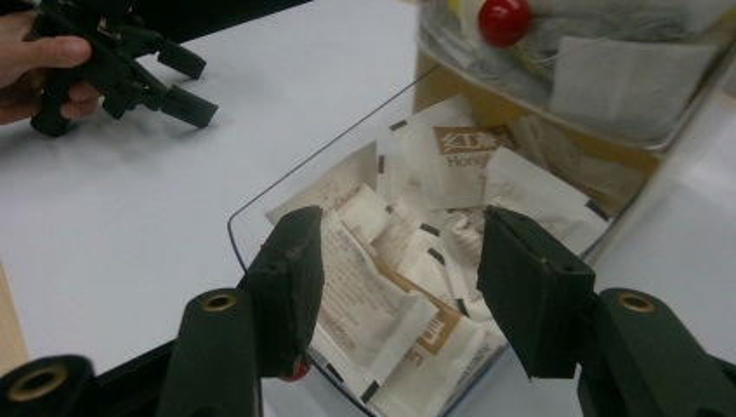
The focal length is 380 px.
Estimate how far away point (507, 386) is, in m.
0.18
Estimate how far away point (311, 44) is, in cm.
42.7
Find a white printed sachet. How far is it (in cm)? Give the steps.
Pixel: (525, 190)
Opposite edges: (486, 171), (602, 235)
Apparent size = sqrt((602 - 486)^2 + (235 - 171)^2) = 132 px
Actual size ≈ 4.8 cm
Distance from the camera = focal length * actual size / apparent size = 380 * 4.8 / 132 = 13.8 cm
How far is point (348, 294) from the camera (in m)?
0.15
